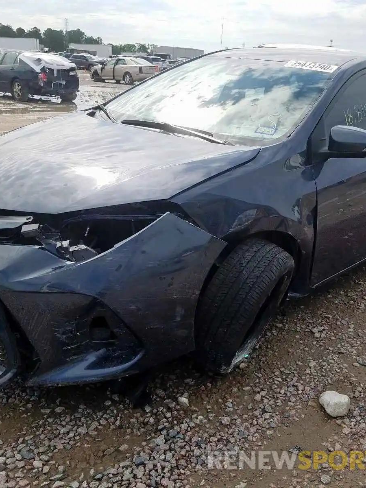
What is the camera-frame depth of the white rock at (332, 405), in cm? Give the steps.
Edge pixels: (319, 402), (350, 402)
Physical size across the view ≈ 14.9 cm
Apparent size = 350 − 319 = 31 px
Focal length ≈ 500 px
Depth = focal length × physical size ÷ apparent size = 500 × 14.9 ÷ 31 = 240.3 cm
